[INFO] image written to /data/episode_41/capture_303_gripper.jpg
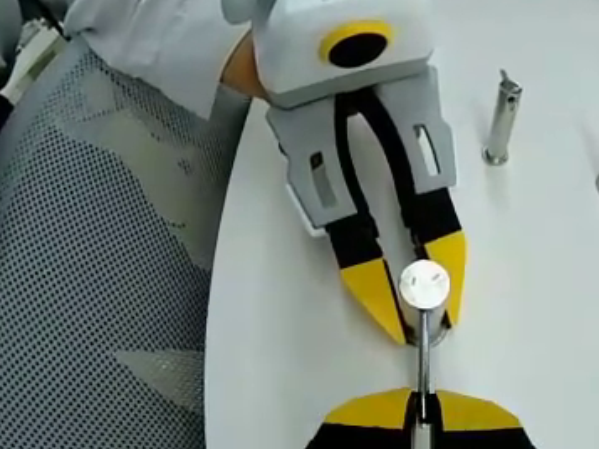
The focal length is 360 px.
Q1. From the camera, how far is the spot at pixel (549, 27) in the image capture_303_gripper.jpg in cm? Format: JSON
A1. {"value_cm": 28.0}

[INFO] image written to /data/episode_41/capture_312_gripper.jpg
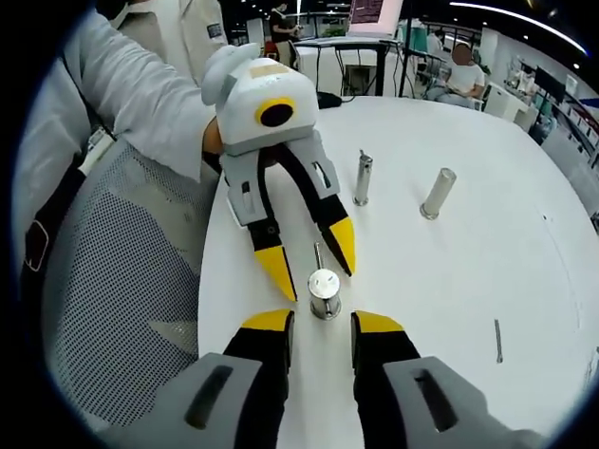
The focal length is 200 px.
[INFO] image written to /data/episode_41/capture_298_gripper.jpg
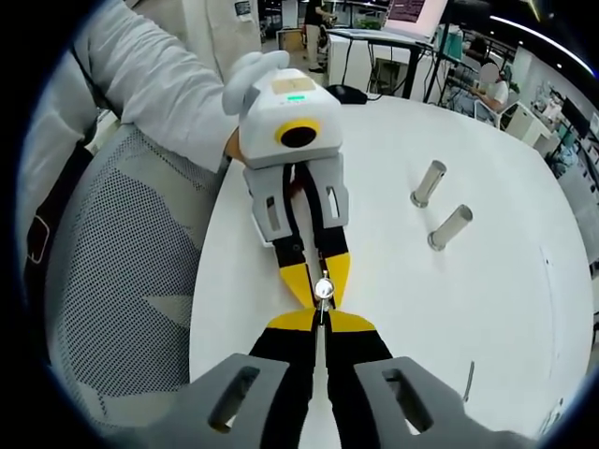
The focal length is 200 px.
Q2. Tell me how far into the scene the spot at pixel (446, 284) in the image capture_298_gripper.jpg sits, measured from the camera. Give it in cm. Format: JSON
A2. {"value_cm": 17.7}

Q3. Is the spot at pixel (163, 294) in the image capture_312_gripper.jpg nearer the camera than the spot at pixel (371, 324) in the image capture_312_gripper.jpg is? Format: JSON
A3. {"value": false}

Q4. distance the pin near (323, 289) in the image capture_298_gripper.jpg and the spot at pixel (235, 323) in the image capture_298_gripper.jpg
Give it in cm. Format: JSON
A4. {"value_cm": 10.0}

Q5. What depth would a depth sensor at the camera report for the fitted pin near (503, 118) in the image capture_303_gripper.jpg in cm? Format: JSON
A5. {"value_cm": 17.6}

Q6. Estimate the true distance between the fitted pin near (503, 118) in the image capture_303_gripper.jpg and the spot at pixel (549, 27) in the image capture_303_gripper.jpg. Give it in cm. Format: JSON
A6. {"value_cm": 24.2}

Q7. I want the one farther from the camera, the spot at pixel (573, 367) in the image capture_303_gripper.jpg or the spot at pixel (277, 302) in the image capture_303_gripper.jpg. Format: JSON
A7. {"value": "spot at pixel (277, 302) in the image capture_303_gripper.jpg"}

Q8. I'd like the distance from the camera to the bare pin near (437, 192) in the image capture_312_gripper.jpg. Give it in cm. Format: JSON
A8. {"value_cm": 17.8}

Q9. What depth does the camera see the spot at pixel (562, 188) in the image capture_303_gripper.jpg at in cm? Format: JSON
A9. {"value_cm": 18.6}

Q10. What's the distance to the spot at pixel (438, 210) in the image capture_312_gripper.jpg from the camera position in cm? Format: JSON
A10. {"value_cm": 19.8}

